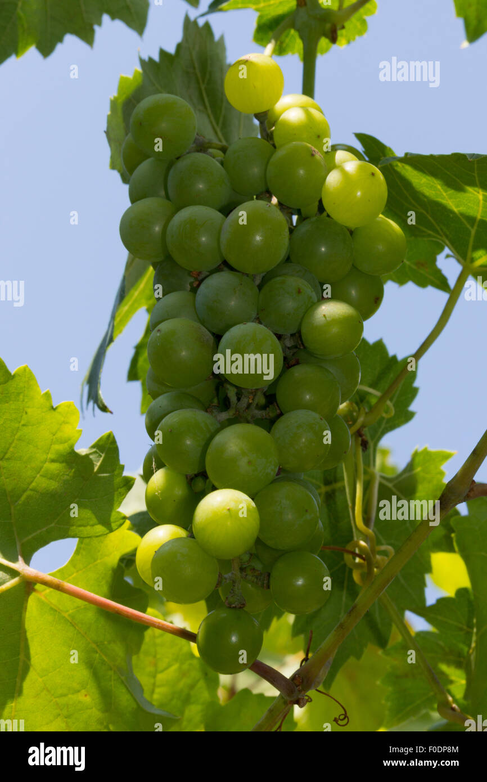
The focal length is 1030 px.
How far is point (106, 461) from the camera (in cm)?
29.6
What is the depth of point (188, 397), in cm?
26.2
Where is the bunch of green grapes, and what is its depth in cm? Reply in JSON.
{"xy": [247, 345], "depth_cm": 24.2}
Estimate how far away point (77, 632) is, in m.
0.302
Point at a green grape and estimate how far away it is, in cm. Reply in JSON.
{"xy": [255, 237], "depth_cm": 24.9}
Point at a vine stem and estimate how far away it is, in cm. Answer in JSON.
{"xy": [420, 349], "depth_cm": 31.7}
